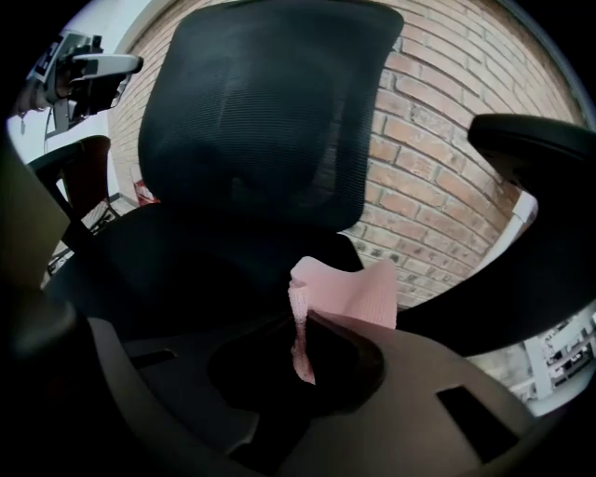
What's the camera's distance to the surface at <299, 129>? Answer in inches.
The surface at <299, 129> sits about 7.6 inches away.
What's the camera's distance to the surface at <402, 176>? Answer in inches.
The surface at <402, 176> sits about 12.5 inches away.
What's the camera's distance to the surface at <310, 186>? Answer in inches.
The surface at <310, 186> sits about 8.9 inches away.
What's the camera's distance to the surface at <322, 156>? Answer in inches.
The surface at <322, 156> sits about 7.9 inches away.
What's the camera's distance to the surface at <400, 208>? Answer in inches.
The surface at <400, 208> sits about 14.2 inches away.
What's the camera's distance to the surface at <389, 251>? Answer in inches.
The surface at <389, 251> sits about 17.4 inches away.
